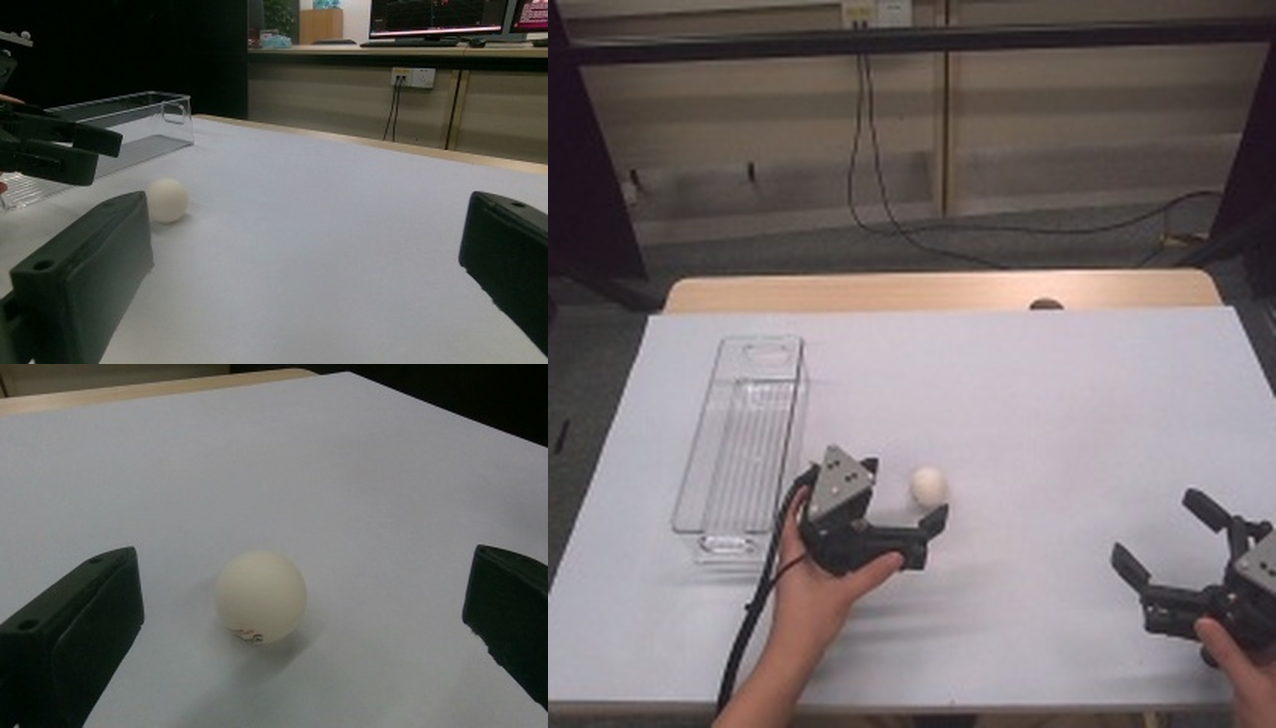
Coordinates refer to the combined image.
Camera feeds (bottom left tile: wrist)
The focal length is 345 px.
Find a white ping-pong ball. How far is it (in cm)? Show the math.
Location: (261, 595)
Edge pixels: (261, 551), (261, 643)
Size in pixels = 643 - 551 = 92 px
True size ≈ 3.8 cm
Depth = focal length · true size / size in pixels = 345 · 3.8 / 92 = 14.2 cm
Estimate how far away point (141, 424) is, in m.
0.31
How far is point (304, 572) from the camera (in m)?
0.20
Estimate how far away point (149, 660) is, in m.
0.14
